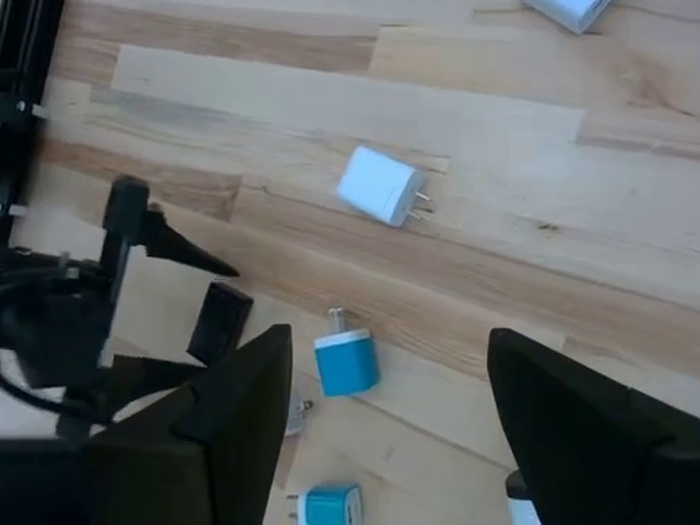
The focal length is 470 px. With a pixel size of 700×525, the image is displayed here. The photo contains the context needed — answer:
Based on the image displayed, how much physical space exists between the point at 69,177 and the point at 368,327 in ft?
1.196

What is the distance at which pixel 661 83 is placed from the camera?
0.265 meters

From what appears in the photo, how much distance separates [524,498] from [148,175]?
1.290 feet

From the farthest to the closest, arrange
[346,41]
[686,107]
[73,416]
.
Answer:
[346,41] > [73,416] > [686,107]

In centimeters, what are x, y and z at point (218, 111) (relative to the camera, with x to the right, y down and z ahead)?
(-11.3, -12.8, 40.3)

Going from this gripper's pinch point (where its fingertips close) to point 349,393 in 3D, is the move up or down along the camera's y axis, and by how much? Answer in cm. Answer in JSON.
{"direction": "down", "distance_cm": 6.4}

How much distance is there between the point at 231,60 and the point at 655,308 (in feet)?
1.184

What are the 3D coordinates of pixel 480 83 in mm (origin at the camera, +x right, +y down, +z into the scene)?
(85, -116, 309)

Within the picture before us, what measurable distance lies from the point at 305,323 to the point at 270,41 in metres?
0.228

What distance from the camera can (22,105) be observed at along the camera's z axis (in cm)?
48.7

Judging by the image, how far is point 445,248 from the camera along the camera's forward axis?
0.313 meters

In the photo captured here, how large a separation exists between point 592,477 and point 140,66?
496mm

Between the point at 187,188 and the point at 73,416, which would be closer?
the point at 73,416

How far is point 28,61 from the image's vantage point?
498 millimetres

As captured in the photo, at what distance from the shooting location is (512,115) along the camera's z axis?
0.982ft

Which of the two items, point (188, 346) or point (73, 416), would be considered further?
point (188, 346)

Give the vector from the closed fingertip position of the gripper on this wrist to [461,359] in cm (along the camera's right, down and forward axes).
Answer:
(6.1, 4.3, 19.5)

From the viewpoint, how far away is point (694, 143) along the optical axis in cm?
25.7

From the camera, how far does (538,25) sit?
0.295m

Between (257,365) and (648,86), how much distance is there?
0.287m

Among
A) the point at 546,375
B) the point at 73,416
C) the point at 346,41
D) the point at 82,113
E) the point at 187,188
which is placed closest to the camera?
the point at 546,375

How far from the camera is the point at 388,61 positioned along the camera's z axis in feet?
1.106

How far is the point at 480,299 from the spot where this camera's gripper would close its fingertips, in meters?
0.206

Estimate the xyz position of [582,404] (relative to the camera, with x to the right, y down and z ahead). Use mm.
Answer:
(35, 21, 70)

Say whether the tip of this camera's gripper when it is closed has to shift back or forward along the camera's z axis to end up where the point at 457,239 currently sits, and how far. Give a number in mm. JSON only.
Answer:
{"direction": "forward", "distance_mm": 201}

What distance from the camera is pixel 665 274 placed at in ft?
0.852
